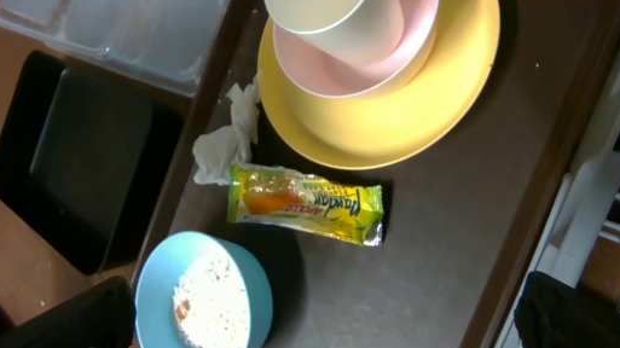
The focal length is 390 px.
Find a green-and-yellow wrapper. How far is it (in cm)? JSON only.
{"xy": [289, 198], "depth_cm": 31.0}
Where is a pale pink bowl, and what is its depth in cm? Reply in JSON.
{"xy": [320, 75], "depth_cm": 28.9}
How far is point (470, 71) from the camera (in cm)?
25.8
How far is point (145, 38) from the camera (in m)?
0.320
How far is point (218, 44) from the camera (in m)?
0.370
